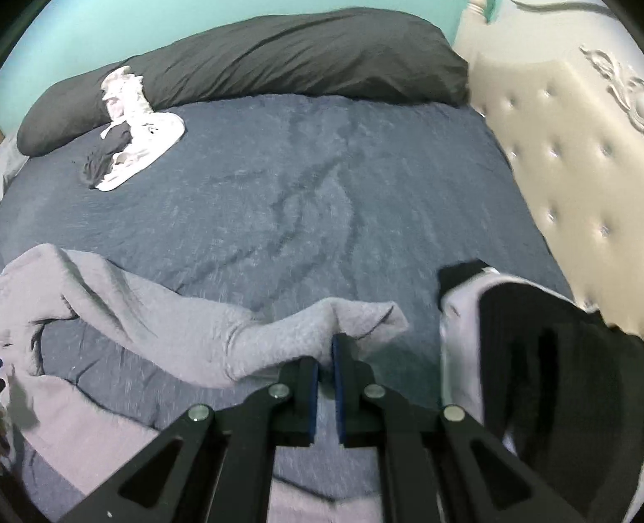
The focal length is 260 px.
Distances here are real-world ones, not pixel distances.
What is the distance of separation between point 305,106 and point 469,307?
584 millimetres

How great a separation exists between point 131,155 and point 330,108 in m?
0.507

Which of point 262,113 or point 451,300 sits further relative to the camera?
point 262,113

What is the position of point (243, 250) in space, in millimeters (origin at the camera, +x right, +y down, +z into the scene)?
(-115, -18, 369)

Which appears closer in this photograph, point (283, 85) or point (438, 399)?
point (438, 399)

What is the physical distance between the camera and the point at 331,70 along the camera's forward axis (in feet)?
1.702

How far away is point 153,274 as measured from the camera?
1.114ft

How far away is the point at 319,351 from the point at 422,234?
0.337 metres

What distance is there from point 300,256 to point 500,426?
1.069 feet

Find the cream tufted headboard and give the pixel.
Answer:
(577, 156)

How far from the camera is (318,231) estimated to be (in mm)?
389

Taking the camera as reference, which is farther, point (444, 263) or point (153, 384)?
point (444, 263)

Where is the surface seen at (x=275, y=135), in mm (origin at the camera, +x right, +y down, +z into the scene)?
(-101, -273, 504)

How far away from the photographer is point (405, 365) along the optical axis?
29.1cm

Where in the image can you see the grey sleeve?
(284, 327)

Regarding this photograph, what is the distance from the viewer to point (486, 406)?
0.175 m

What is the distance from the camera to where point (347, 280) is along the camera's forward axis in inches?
13.86

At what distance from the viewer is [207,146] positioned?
489mm

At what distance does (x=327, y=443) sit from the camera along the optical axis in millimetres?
242
